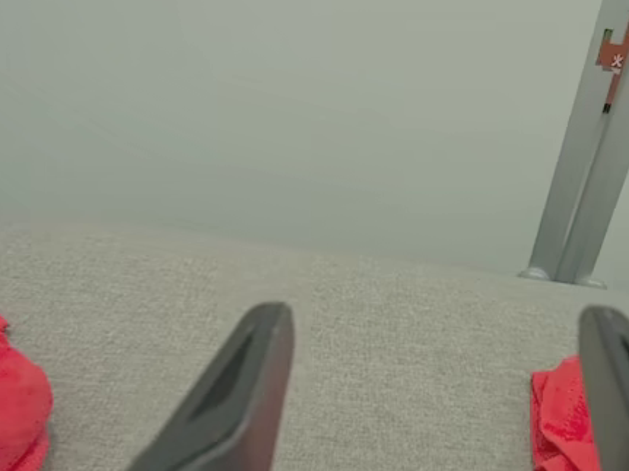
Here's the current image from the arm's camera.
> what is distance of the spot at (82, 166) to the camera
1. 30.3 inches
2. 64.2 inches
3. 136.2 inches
1
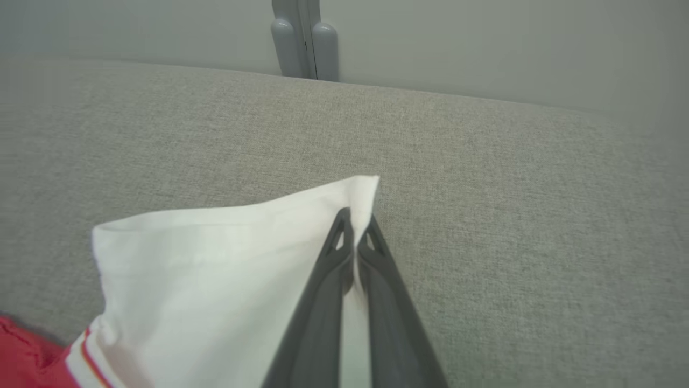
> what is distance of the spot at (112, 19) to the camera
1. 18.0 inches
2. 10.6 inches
1
